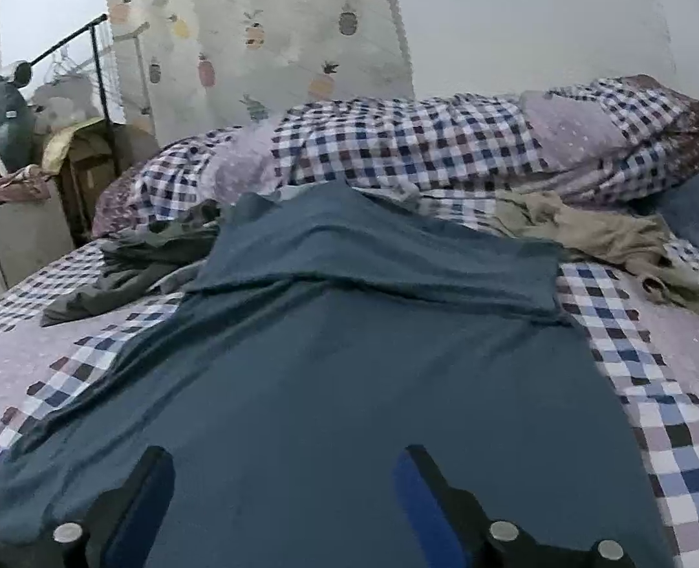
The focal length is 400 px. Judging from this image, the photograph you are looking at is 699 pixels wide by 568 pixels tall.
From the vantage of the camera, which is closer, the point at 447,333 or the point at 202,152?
the point at 447,333

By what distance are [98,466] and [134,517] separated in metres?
0.251

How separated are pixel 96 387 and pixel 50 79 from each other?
1.870 meters

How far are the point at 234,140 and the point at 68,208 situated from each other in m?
0.814

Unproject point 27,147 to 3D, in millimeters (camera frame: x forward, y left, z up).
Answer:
(1185, 1276, 643)

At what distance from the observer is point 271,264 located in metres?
0.483

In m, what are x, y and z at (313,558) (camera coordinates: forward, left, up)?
(0.187, 0.015, -0.154)

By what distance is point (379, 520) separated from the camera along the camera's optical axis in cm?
20.8

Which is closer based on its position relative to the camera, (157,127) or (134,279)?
(134,279)

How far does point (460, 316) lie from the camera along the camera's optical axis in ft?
1.383

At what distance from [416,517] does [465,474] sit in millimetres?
173

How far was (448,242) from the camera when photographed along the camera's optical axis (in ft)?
1.802

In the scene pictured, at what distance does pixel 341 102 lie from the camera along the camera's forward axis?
1103 mm

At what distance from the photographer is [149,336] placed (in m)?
0.393

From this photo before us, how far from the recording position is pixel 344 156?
922 mm

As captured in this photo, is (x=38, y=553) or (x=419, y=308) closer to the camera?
(x=38, y=553)

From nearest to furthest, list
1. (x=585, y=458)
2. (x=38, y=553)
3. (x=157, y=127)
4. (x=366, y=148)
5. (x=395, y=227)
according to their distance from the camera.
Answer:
(x=38, y=553) → (x=585, y=458) → (x=395, y=227) → (x=366, y=148) → (x=157, y=127)

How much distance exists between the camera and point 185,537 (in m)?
0.197

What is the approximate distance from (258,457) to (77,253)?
3.143ft

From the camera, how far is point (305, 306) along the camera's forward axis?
420 mm

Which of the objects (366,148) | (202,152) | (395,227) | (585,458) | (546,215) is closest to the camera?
(585,458)

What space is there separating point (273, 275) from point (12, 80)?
1.759 meters

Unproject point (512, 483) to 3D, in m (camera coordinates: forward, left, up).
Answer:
(0.221, -0.111, -0.123)
